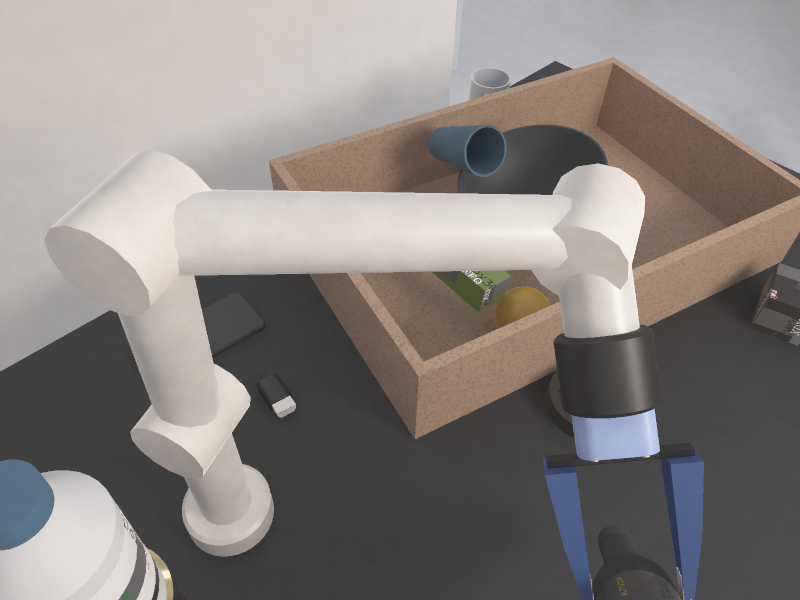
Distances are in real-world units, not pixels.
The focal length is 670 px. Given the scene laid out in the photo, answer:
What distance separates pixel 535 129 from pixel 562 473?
2.006 ft

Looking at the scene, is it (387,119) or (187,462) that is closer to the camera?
(187,462)

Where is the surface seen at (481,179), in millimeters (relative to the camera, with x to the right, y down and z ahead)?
(117, -173, 959)

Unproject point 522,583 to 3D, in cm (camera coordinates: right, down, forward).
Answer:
(11.8, 27.3, 64.3)

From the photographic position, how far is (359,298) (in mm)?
743

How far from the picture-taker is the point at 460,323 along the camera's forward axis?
0.858 meters

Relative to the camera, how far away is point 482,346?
68.5cm

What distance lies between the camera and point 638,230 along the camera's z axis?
45.6cm

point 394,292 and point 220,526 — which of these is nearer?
point 220,526

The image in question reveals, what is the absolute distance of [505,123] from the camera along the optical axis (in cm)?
104.8

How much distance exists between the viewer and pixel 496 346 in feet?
2.282

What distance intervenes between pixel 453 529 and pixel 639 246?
509 millimetres

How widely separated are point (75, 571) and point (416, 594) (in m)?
0.438

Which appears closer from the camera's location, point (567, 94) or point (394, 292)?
point (394, 292)

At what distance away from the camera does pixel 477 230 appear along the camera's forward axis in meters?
0.416

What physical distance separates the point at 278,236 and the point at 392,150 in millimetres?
615

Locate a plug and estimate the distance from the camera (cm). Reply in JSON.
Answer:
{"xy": [276, 395], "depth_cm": 76.2}

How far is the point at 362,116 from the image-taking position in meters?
1.428
